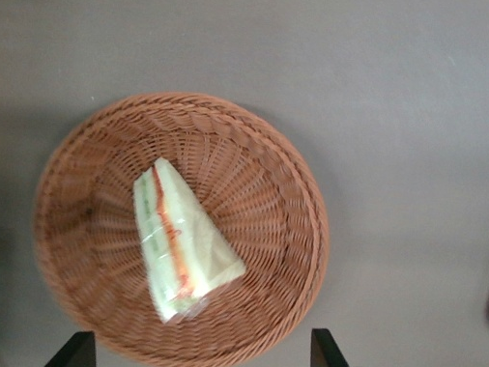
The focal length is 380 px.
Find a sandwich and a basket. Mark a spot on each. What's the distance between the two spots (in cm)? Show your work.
Sandwich: pixel (177, 244), depth ≈ 32.1 cm
Basket: pixel (268, 182), depth ≈ 39.4 cm
Gap across the image ≈ 9.7 cm
Depth gap = 39.4 - 32.1 = 7.3 cm
Distance = sqrt(gap across the image^2 + depth gap^2) = sqrt(9.7^2 + 7.3^2) = 12.1 cm
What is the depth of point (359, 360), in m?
0.459
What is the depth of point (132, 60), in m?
0.382
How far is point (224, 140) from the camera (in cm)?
38.6
